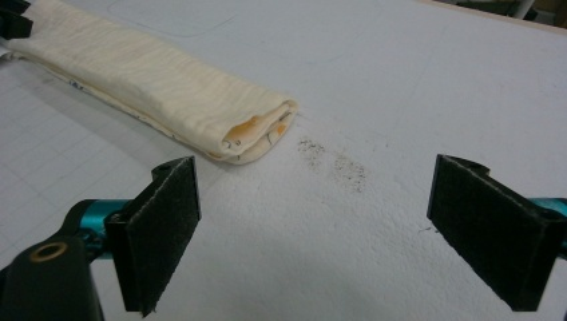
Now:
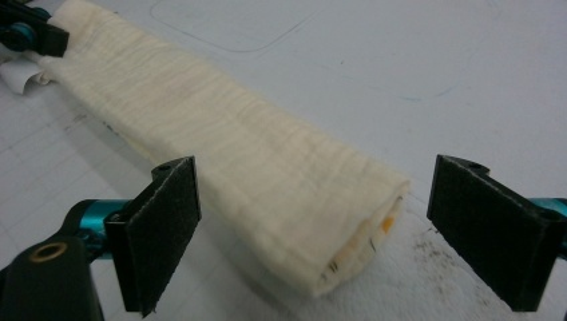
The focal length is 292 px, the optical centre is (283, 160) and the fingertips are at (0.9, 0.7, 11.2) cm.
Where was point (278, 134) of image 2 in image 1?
[206, 76]
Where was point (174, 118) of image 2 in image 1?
[128, 70]
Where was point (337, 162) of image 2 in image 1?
[246, 91]
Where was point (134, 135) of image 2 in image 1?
[97, 78]
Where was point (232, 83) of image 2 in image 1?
[172, 48]
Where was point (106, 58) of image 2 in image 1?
[68, 33]
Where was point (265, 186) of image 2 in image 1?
[195, 104]
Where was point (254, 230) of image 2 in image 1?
[186, 119]
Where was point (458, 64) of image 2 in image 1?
[347, 42]
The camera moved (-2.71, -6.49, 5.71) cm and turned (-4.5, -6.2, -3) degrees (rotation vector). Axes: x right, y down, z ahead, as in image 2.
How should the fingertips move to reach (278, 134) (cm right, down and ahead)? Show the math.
Match in image 1: (206, 76)
Lens distortion: small
Corrected for the turn = (206, 76) rotated by (4.5, 6.2, 3) degrees = (242, 50)
Disparity in y = 50 − 134 = -84 px
Pixels from centre = 50 − 160 = -110 px
Depth = (focal length × move down − pixels from centre × move ahead) ÷ disparity = (292 × (-6.49) − (-110) × 5.71) ÷ (-84) = (-1895.08 − (-628.1)) ÷ (-84) = -1266.98 ÷ (-84) = 15.1 cm
Right of the camera = (x − centre x) × depth ÷ focal length = (278 − 283) × 15.1 ÷ 292 = -0.3 cm
Down from the camera = (y − centre y) × depth ÷ focal length = (134 − 160) × 15.1 ÷ 292 = -1.3 cm
From the fingertips = (right, down, depth) − fingertips = (-0.3, -1.3, 15.1) − (0.9, 0.7, 11.2) = (-1.2, -2.0, 3.9) cm
Is that point where the fingertips would close? no
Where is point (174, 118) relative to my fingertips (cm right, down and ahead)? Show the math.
Match in image 1: (128, 70)
Lens distortion: small
Corrected for the turn = (128, 70) rotated by (4.5, 6.2, 3) degrees = (168, 42)
Disparity in y = 42 − 118 = -76 px
Pixels from centre = 42 − 160 = -118 px
Depth = (focal length × move down − pixels from centre × move ahead) ÷ disparity = (292 × (-6.49) − (-118) × 5.71) ÷ (-76) = (-1895.08 − (-673.78)) ÷ (-76) = -1221.3 ÷ (-76) = 16.1 cm
Right of the camera = (x − centre x) × depth ÷ focal length = (174 − 283) × 16.1 ÷ 292 = -6.0 cm
Down from the camera = (y − centre y) × depth ÷ focal length = (118 − 160) × 16.1 ÷ 292 = -2.3 cm
From the fingertips = (right, down, depth) − fingertips = (-6.0, -2.3, 16.1) − (0.9, 0.7, 11.2) = (-6.9, -3.0, 4.9) cm
Is that point where the fingertips would close? no
